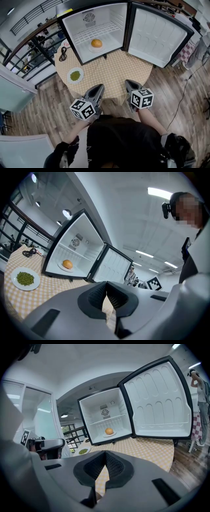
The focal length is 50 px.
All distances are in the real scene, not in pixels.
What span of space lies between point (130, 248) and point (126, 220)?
252.6 centimetres

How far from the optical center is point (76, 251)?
20.53 inches

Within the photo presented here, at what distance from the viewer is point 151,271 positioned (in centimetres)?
457.2

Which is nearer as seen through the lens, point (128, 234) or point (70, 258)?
point (70, 258)

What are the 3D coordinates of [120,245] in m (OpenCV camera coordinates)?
(1.148, -0.838, 3.687)

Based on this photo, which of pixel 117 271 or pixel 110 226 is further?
pixel 110 226

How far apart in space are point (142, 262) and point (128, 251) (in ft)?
7.525

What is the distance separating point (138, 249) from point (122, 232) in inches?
81.21

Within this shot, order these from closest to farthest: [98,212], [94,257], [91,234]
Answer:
[91,234], [94,257], [98,212]

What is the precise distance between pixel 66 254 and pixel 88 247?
280 mm

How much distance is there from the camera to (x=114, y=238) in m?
2.406

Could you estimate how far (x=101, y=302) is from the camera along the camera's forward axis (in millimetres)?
83

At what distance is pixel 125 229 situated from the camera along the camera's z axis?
2.806 m

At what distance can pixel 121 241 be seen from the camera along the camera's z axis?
11.319 ft

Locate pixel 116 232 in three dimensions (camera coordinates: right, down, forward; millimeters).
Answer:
(600, -1296, 2448)

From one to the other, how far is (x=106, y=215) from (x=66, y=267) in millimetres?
1817

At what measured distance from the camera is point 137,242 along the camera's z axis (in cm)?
316.4

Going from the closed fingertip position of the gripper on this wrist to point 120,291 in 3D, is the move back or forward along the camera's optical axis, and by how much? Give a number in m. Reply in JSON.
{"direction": "back", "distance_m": 0.045}

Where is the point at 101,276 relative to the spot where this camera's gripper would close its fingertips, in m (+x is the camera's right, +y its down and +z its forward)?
(-0.056, 0.166, 0.399)

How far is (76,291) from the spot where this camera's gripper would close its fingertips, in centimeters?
7.2

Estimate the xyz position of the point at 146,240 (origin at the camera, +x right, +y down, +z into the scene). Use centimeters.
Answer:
(268.5, -101.0, 261.5)

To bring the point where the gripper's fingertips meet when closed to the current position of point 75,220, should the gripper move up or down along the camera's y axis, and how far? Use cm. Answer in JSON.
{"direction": "up", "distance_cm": 27.1}

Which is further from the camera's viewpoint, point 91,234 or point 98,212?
point 98,212

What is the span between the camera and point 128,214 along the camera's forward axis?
1.893 metres

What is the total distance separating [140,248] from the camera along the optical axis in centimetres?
350.8

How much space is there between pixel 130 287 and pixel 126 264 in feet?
1.898

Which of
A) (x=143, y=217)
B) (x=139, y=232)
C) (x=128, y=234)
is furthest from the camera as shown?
(x=128, y=234)
